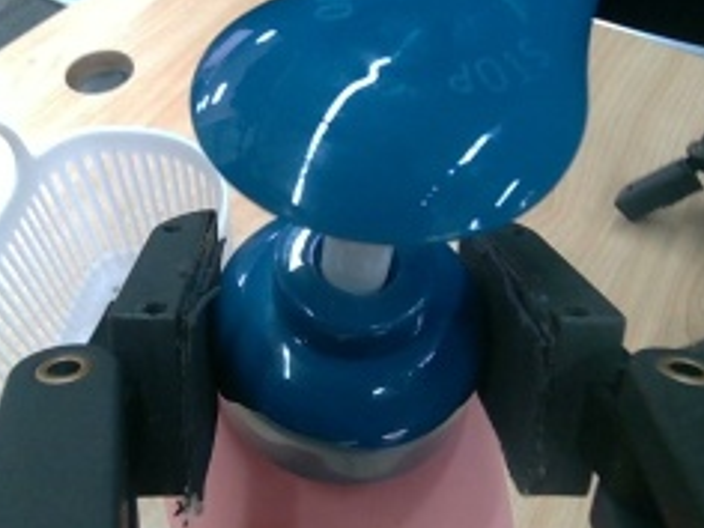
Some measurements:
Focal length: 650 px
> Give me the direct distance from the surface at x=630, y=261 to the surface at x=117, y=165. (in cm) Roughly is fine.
27 cm.
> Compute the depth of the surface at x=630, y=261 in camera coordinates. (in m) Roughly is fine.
0.37 m.
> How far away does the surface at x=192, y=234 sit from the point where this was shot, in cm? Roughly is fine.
10 cm.
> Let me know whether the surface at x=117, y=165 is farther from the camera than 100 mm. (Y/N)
Y.
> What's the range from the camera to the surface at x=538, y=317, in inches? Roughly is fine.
3 in.
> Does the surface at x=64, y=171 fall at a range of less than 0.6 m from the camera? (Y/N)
Y.
